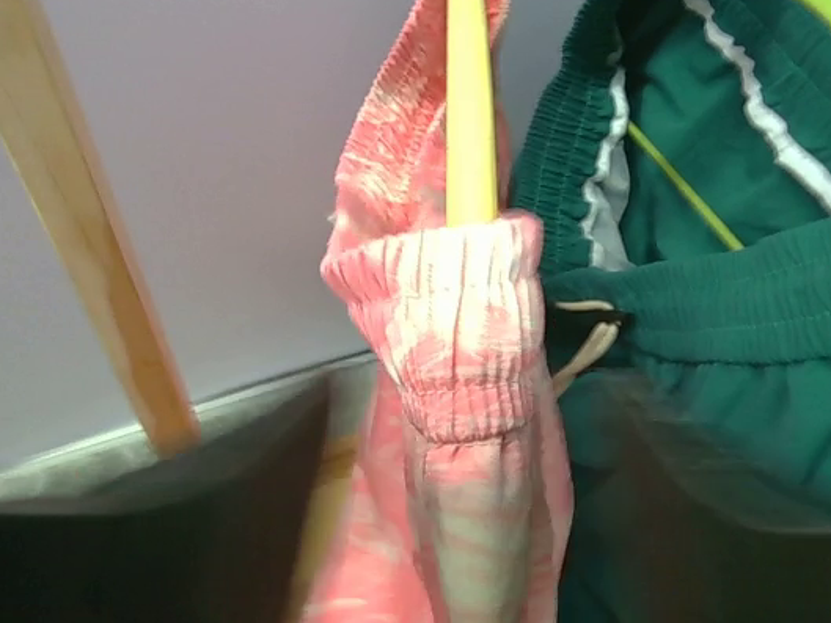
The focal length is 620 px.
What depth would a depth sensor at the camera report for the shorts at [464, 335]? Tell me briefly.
Somewhere near 11.6 centimeters.
